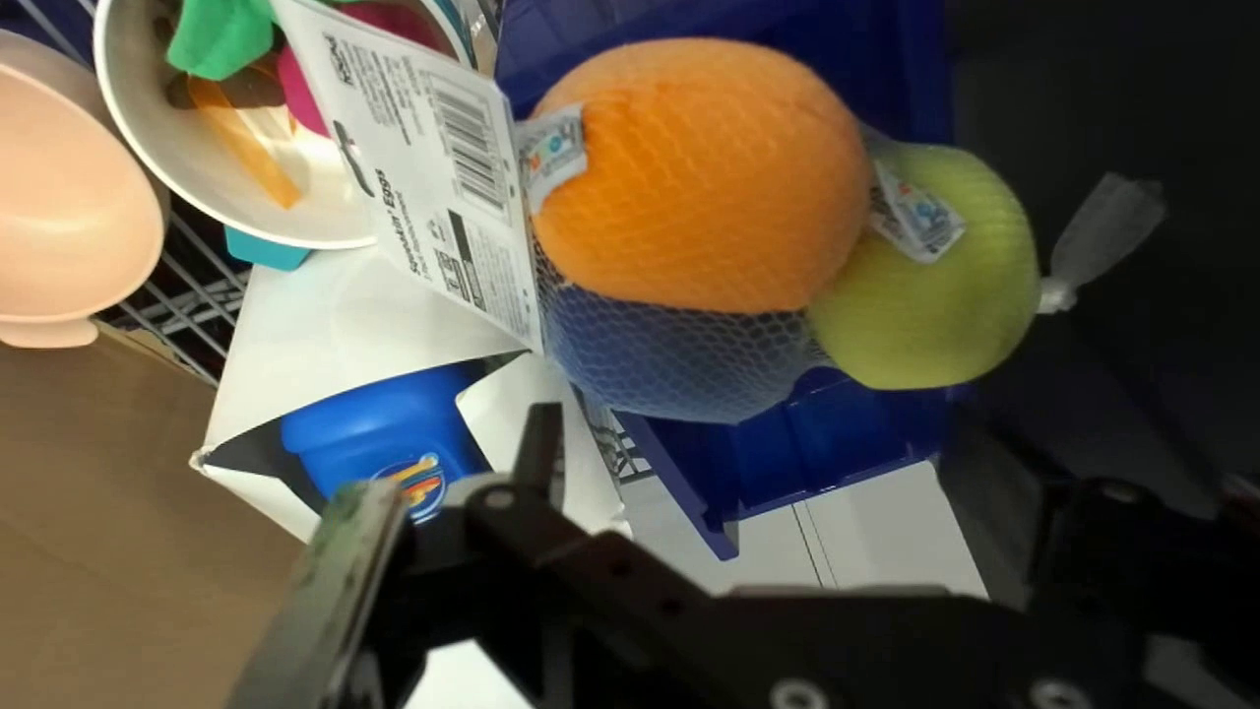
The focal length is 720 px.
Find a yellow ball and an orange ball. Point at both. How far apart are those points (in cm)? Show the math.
Yellow ball: pixel (920, 323), depth ≈ 17.0 cm
Orange ball: pixel (706, 220), depth ≈ 15.1 cm
Gap in the image plane ≈ 5.7 cm
Depth gap = 17.0 - 15.1 = 1.9 cm
Distance = √(gap in the image plane² + depth gap²) = √(5.7² + 1.9²) = 6.0 cm
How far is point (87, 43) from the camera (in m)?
0.29
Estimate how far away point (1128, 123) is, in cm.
24.0
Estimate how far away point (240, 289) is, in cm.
38.5
